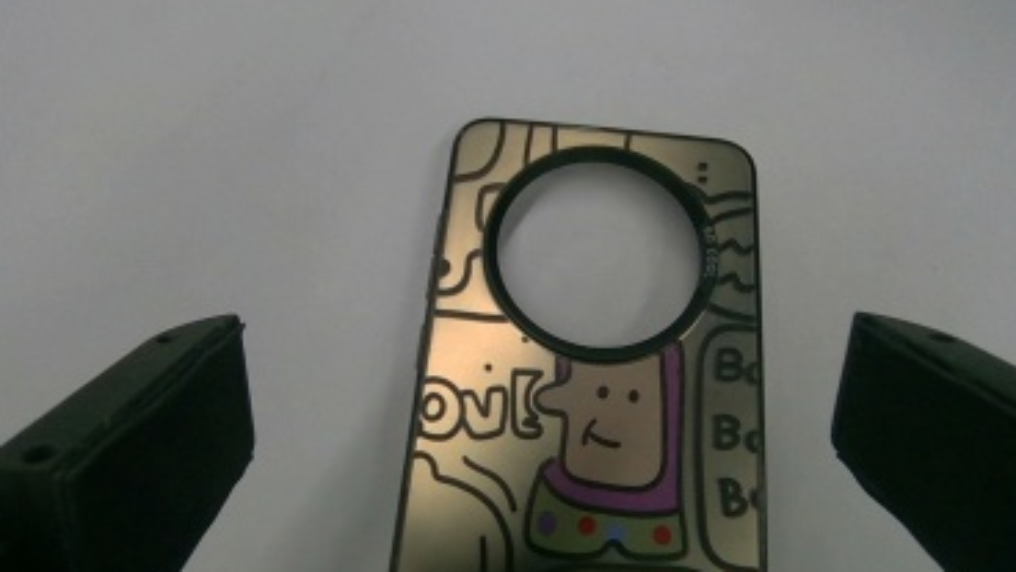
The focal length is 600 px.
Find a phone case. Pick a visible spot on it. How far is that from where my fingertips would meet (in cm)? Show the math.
Where the fingertips would meet: pixel (532, 332), depth ≈ 11.2 cm
Phone case: pixel (581, 523), depth ≈ 12.8 cm
Forward = object depth - fingertip depth = 12.8 - 11.2 = 1.6 cm
Right of the fingertips ≈ 1.2 cm
Down from the fingertips ≈ 4.2 cm
Distance = √(forward² + right² + down²) = √(1.6² + 1.2² + 4.2²) = 4.7 cm
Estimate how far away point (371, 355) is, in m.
0.150
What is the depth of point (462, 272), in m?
0.146
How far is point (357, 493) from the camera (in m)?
0.140
